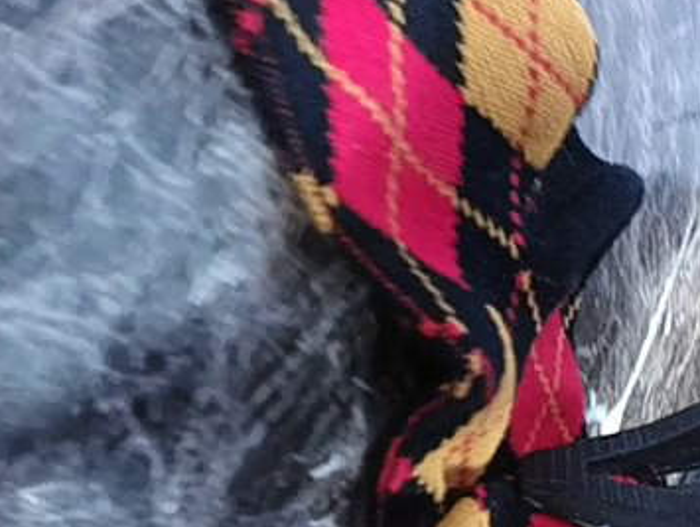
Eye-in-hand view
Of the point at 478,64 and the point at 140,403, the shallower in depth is the point at 140,403.
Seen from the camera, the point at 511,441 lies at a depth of 0.141 metres.
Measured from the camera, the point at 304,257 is 0.102 metres away.
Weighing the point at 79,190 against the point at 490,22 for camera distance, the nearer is the point at 79,190.
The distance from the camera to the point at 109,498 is 0.081 metres.
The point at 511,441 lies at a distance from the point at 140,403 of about 0.087 metres.
